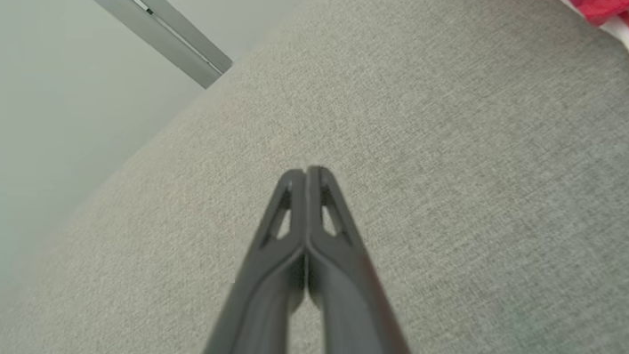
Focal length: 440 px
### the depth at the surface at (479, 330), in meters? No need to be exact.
0.15 meters

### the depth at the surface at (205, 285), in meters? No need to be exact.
0.25 meters

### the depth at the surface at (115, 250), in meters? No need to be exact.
0.35 meters

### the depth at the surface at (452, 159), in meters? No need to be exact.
0.19 meters

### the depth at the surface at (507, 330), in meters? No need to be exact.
0.15 meters

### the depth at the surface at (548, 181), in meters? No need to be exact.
0.16 meters

